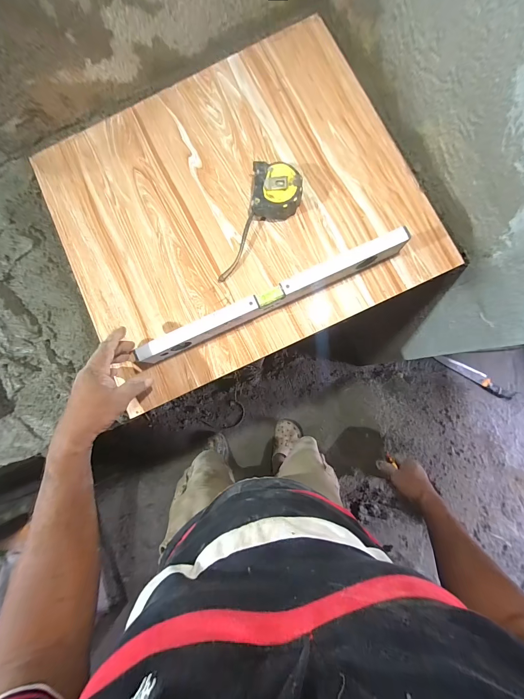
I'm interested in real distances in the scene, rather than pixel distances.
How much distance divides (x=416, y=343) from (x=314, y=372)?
2.170 feet

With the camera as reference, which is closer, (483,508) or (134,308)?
(134,308)

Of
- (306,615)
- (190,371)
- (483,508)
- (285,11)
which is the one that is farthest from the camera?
(483,508)

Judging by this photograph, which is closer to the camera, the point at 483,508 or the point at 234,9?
the point at 234,9

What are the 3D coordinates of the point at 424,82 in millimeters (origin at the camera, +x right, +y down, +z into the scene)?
(230, -377, 397)

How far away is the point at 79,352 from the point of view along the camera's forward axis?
1.664 ft

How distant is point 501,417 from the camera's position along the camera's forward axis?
128.3 cm

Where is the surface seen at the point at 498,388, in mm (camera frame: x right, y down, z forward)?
(1078, 177, 1285)

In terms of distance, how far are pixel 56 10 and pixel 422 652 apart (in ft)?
2.620

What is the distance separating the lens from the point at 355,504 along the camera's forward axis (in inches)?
48.47

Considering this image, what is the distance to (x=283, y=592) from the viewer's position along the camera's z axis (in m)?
0.225

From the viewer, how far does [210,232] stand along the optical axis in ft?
1.601

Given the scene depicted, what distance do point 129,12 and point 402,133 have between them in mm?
468

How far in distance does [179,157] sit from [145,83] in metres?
0.170

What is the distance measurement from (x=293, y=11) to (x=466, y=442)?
1.529 metres

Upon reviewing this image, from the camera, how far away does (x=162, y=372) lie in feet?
1.551

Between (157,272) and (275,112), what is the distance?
0.358 m

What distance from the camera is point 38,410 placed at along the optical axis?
1.704ft

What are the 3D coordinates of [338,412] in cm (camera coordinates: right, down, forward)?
(35.4, 29.2, 130.0)

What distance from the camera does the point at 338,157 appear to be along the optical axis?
48.8 cm

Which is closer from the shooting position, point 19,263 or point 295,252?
point 295,252

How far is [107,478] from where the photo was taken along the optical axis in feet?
4.491

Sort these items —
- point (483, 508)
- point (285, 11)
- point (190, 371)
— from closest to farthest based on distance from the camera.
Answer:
point (190, 371), point (285, 11), point (483, 508)
